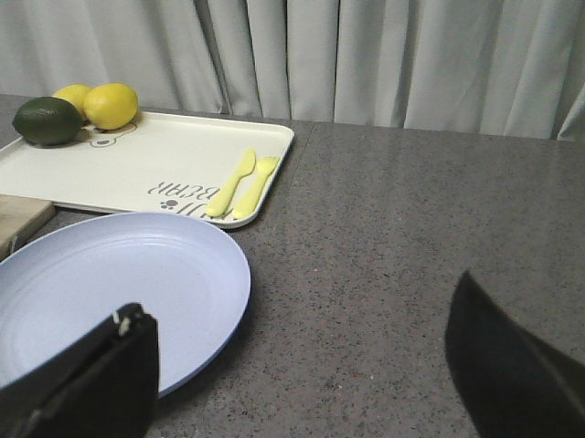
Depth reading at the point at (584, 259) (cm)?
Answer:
45.4
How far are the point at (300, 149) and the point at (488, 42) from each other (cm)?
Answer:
29.9
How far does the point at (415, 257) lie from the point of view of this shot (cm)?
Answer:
45.3
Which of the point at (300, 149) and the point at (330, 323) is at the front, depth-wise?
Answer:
point at (330, 323)
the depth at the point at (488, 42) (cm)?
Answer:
63.1
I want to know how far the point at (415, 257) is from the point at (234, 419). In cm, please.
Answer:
23.7
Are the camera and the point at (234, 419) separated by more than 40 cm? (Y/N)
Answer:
N
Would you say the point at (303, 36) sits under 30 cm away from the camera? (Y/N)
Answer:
N
